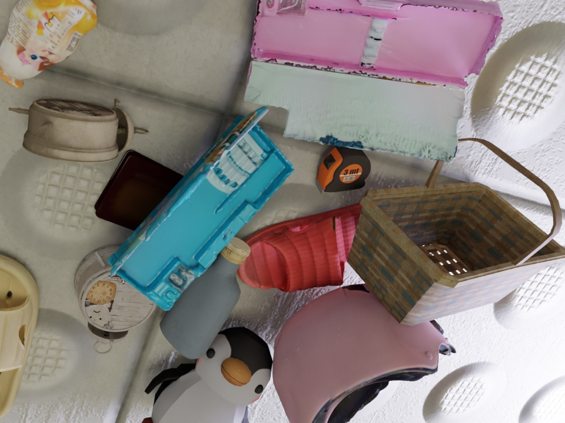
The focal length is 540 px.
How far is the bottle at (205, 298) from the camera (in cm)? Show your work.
Opposite edges: (244, 242), (175, 349)
Physical size ≈ 16.2 cm
Size in pixels = √((244 - 175)² + (349 - 242)²) = 127 px
Distance from the camera = focal length × physical size / size in pixels = 540 × 16.2 / 127 = 68.9 cm
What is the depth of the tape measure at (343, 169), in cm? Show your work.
Opposite edges: (317, 169), (370, 169)
Physical size ≈ 6.5 cm
Size in pixels = 370 - 317 = 53 px
Distance from the camera = focal length × physical size / size in pixels = 540 × 6.5 / 53 = 66.2 cm
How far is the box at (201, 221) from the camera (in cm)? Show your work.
Opposite edges: (268, 110), (117, 276)
Physical size ≈ 24.4 cm
Size in pixels = √((268 - 117)² + (276 - 110)²) = 224 px
Distance from the camera = focal length × physical size / size in pixels = 540 × 24.4 / 224 = 58.8 cm
